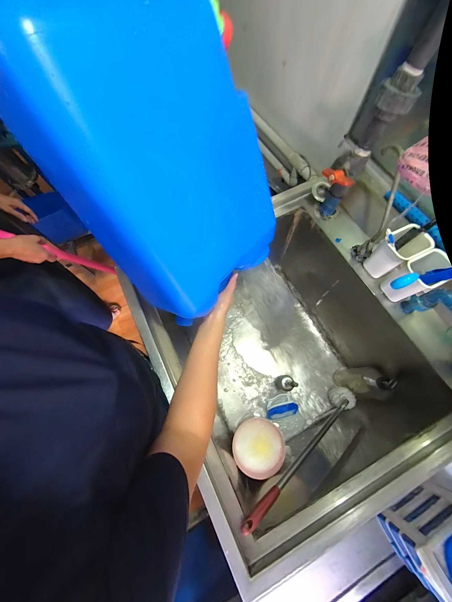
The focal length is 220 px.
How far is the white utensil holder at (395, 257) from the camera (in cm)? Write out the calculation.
Edge pixels: (363, 268), (427, 232)
Physical size parallel to the image plane ≈ 17.6 cm
Size in the image = sqrt((427 - 363)^2 + (268 - 232)^2) = 73 px
Distance from the camera = focal length * physical size / size in the image = 220 * 17.6 / 73 = 53.0 cm
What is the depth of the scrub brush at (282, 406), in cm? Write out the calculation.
Edge pixels: (266, 407), (298, 407)
Physical size parallel to the image plane ≈ 11.7 cm
Size in the image = 298 - 266 = 32 px
Distance from the camera = focal length * physical size / size in the image = 220 * 11.7 / 32 = 80.4 cm
